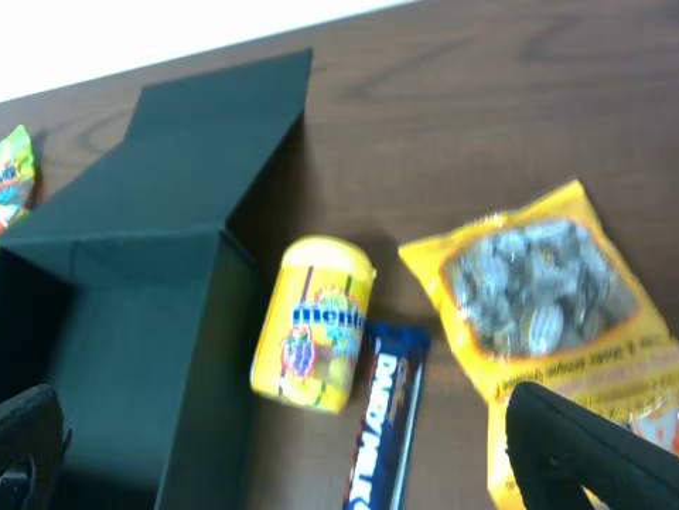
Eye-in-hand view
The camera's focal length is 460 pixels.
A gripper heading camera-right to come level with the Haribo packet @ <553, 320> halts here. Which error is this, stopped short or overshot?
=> stopped short
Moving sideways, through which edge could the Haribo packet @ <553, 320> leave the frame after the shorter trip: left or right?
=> right
